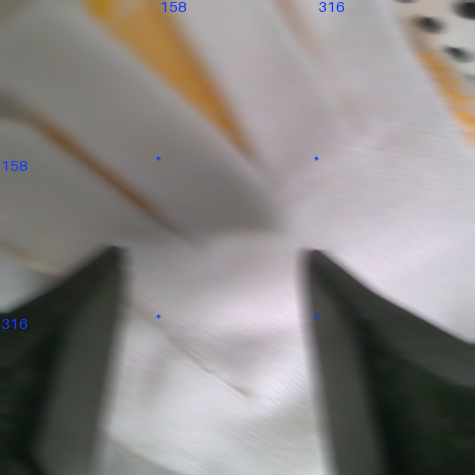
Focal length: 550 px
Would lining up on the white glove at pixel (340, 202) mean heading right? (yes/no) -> yes
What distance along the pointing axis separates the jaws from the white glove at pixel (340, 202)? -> 1.7 cm
